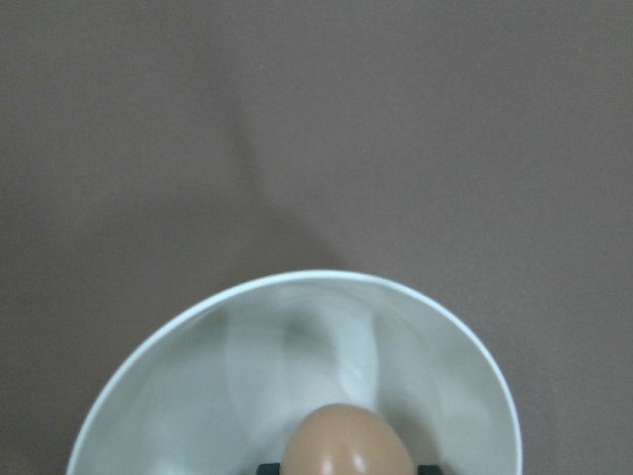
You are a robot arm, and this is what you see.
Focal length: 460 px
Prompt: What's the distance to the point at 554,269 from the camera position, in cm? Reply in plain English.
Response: Relative to the camera, the point at 554,269 sits at a depth of 18.4 cm.

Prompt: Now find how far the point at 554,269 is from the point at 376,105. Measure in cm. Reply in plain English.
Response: The point at 376,105 and the point at 554,269 are 9.7 cm apart.

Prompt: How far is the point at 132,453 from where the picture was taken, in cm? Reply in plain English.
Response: The z-distance from the camera to the point at 132,453 is 14.5 cm.

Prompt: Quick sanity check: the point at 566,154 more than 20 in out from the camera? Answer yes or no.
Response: No

